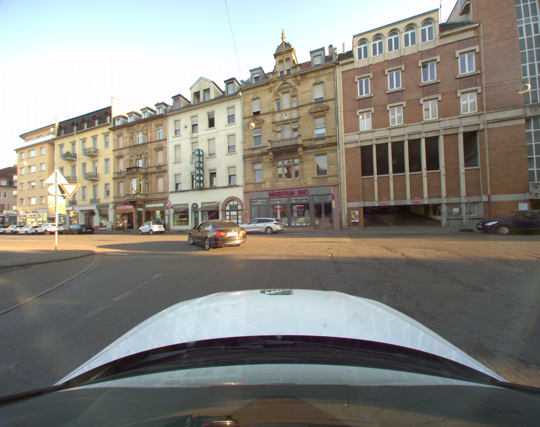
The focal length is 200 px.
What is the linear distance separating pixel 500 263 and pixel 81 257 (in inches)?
599

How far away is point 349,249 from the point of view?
810 centimetres

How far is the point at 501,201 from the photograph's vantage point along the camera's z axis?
16.0m

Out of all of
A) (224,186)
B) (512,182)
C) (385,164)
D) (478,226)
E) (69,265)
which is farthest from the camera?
(385,164)

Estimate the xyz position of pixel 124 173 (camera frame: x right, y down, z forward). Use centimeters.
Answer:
(-2284, -579, 3084)

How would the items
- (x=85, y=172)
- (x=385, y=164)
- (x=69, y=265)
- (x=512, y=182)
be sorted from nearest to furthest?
(x=69, y=265), (x=512, y=182), (x=385, y=164), (x=85, y=172)

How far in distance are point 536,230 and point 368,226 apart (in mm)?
10514

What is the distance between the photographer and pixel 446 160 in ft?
57.2

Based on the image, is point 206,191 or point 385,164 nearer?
point 206,191

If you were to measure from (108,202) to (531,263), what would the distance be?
4272 cm

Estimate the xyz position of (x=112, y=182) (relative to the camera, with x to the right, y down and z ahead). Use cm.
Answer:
(-2537, -464, 3181)

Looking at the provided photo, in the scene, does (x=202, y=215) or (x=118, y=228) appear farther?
(x=118, y=228)

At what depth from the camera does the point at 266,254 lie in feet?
26.0

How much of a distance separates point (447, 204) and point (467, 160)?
5.31m

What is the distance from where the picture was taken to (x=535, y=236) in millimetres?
10696

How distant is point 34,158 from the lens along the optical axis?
39913 mm

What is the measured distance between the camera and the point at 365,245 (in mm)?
9045

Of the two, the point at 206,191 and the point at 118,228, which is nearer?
the point at 206,191

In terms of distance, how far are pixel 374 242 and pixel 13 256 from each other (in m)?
17.2

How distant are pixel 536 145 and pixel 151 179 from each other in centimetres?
3983

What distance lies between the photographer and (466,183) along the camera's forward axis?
1696cm

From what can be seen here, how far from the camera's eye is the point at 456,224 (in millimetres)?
17140

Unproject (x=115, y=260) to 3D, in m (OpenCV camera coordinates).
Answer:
(-6.58, 1.96, 8.42)
